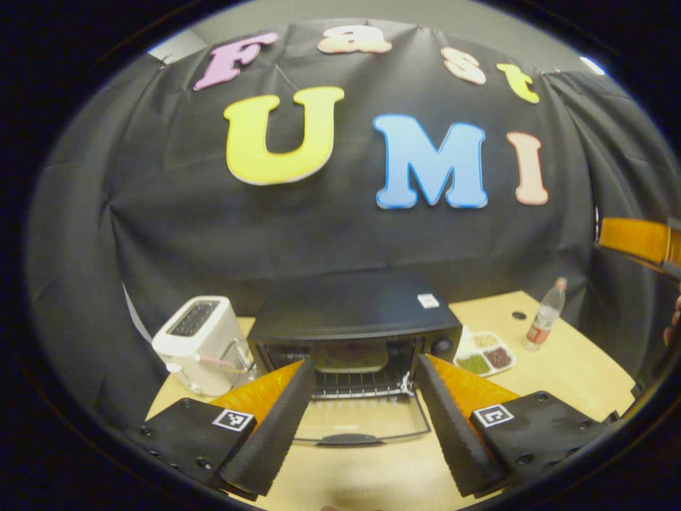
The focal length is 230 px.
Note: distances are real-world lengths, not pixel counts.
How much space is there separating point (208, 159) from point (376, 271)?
625mm

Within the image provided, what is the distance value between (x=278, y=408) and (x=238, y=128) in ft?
2.27

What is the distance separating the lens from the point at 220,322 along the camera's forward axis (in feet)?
1.40

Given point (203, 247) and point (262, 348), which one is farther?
point (203, 247)

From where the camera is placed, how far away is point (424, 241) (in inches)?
24.77

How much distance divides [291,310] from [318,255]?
26.3 cm

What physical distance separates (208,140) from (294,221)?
399mm

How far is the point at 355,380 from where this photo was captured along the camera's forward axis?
1.312ft

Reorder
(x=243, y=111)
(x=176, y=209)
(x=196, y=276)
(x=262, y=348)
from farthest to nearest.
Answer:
(x=196, y=276), (x=176, y=209), (x=243, y=111), (x=262, y=348)

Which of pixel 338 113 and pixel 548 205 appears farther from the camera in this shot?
pixel 548 205

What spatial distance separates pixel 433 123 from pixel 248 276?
2.496 ft

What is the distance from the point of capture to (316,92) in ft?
1.59

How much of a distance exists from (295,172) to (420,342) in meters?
0.52

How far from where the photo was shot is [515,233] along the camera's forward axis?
0.63 m

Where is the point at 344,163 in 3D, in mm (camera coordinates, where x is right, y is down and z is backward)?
(6, -278, -561)

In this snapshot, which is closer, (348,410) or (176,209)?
(348,410)

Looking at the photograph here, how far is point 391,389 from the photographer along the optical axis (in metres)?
0.36

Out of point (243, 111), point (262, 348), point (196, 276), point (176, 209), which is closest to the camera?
point (262, 348)

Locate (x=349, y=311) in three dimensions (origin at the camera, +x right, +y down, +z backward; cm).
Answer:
(1.4, 10.9, -37.9)

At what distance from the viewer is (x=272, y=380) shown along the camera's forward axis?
10.8cm

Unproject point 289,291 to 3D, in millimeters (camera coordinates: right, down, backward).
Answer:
(-108, 85, -466)

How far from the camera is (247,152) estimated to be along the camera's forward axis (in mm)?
521

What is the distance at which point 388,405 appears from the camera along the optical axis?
34.2 centimetres
